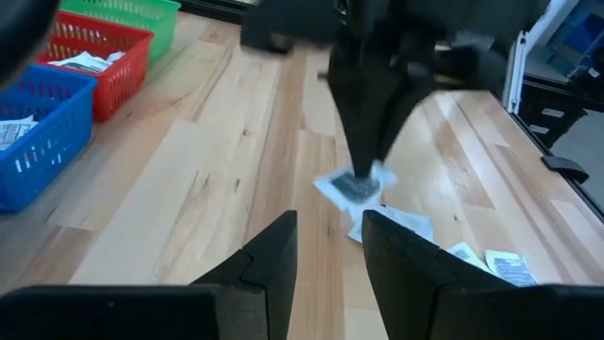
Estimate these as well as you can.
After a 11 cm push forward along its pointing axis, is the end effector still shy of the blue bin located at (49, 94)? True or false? True.
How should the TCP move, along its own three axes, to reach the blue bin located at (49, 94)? Go 22.3 cm left, 3.0 cm up and 16.2 cm forward.
